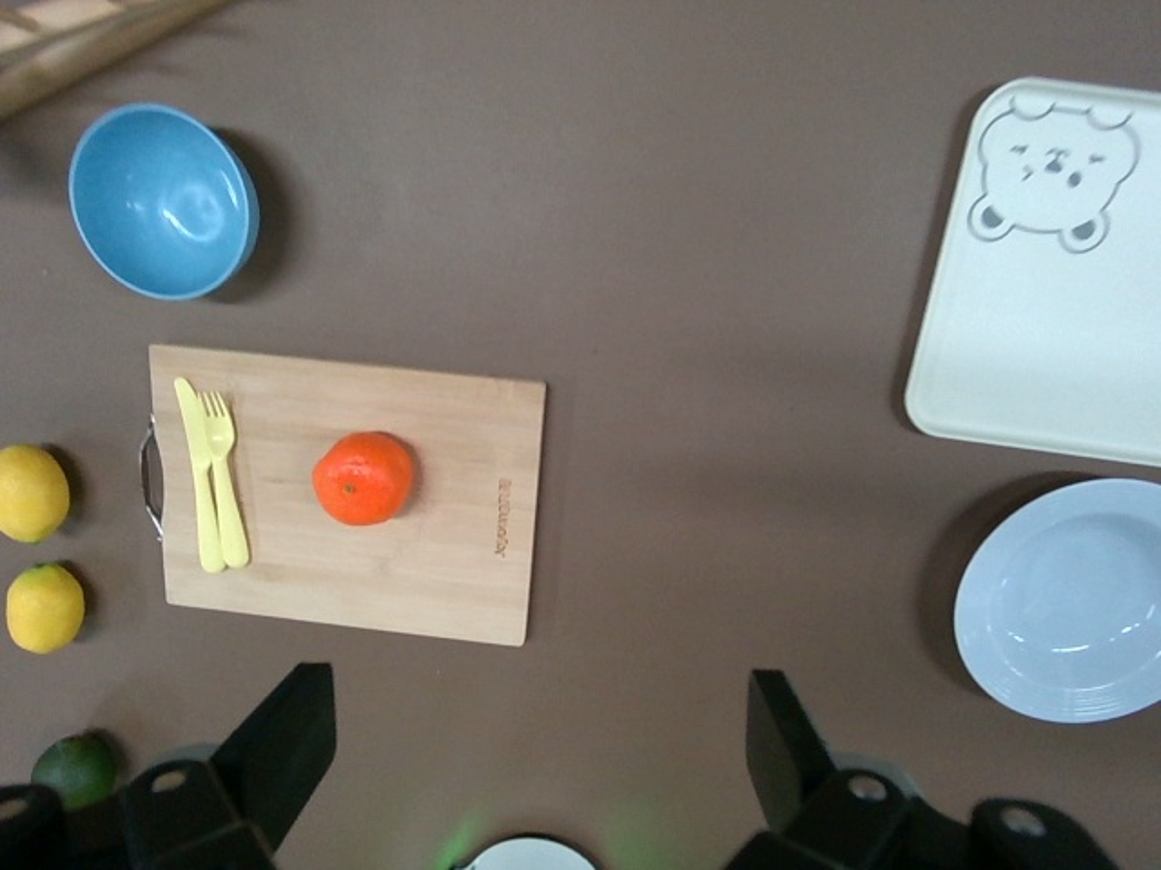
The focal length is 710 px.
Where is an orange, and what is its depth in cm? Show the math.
Position in the image: (365, 475)
Opposite edges: (329, 514), (401, 442)
Size in pixels = sqrt((401 - 329)^2 + (514 - 442)^2) = 102 px
Actual size: about 7.8 cm
Distance = focal length * actual size / size in pixels = 710 * 7.8 / 102 = 54.3 cm
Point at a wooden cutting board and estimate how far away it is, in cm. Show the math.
Position in the image: (441, 570)
Opposite edges: (163, 477), (533, 514)
Size in pixels = sqrt((533 - 163)^2 + (514 - 477)^2) = 372 px
Actual size: about 32.3 cm
Distance = focal length * actual size / size in pixels = 710 * 32.3 / 372 = 61.6 cm
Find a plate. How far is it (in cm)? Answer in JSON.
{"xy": [1058, 602], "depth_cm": 60.1}
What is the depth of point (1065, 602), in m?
0.601
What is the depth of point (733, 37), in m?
0.509
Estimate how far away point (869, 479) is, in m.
0.589
